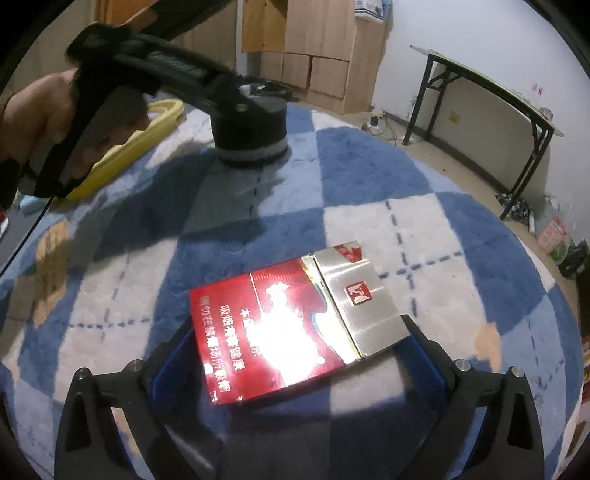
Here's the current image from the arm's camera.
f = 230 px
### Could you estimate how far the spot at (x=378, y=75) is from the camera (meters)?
Looks like 1.467 meters.

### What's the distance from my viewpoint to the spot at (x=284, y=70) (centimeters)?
159.6 centimeters from the camera.

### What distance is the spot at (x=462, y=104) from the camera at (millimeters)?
The camera is 1100 millimeters from the spot at (x=462, y=104).

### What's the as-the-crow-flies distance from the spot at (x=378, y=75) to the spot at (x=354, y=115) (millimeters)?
Somewhere around 475 millimeters.

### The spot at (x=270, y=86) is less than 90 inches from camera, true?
Yes.

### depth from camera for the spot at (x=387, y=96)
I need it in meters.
About 1.548 meters.

